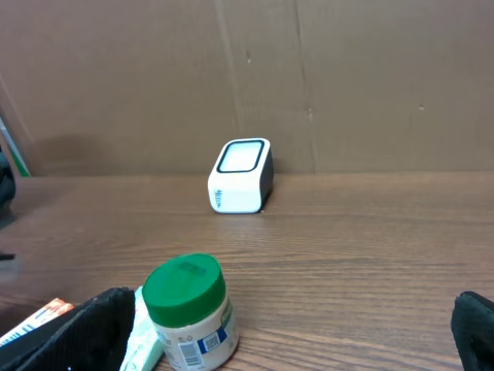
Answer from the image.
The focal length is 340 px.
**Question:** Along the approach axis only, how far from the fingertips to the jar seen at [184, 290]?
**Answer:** 5.3 inches ahead.

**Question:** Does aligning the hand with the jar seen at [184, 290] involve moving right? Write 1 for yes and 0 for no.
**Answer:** 0

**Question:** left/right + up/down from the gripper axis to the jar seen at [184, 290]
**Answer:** Shift 3.5 inches to the left and 4.6 inches down.

